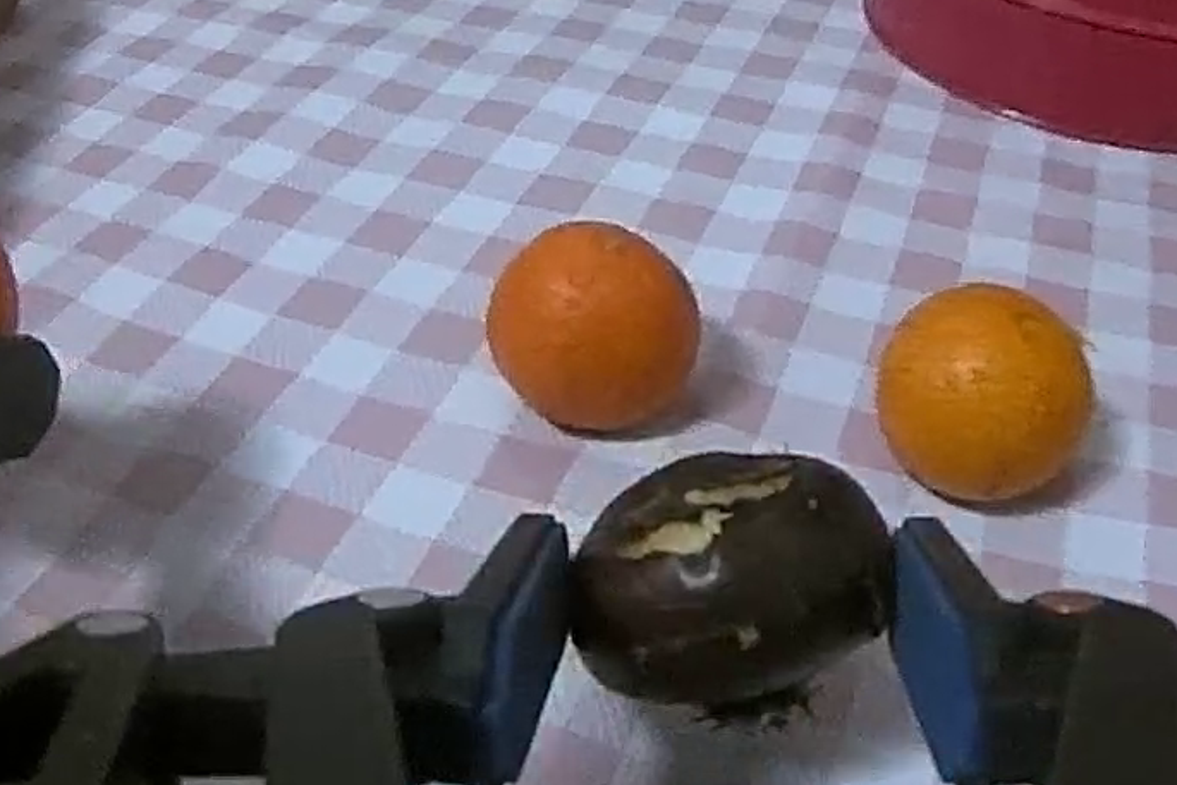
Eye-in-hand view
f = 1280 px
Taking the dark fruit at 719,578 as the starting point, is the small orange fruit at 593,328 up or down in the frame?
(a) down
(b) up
(b) up
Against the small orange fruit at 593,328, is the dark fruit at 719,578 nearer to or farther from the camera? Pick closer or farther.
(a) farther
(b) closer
(b) closer
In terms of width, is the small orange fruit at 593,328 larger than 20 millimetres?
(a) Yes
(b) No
(a) Yes
